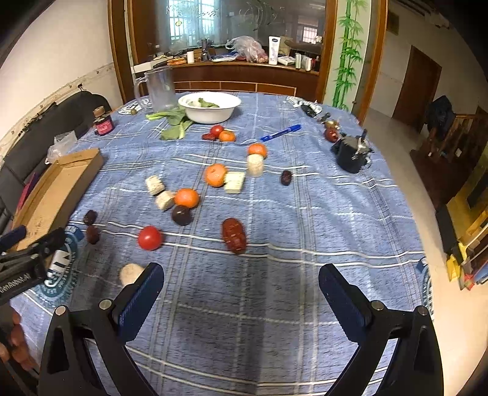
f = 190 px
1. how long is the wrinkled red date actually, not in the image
About 4.3 cm.
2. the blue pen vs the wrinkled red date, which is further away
The blue pen, it's more distant.
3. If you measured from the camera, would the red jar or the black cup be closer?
It's the black cup.
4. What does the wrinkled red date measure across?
I'd put it at 2.8 cm.
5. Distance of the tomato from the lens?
I'd estimate 19.9 cm.
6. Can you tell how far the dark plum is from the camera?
Close to 22.4 cm.
